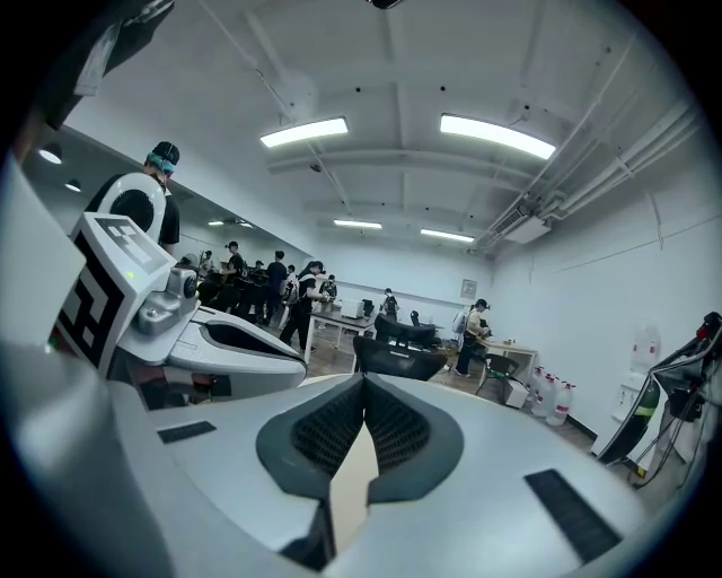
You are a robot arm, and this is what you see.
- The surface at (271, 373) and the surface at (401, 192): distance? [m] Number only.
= 3.7
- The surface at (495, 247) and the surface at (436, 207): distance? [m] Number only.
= 2.0
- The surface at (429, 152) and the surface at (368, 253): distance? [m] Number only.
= 3.0
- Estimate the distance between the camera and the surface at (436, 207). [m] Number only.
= 3.3
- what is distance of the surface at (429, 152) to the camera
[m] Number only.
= 2.0
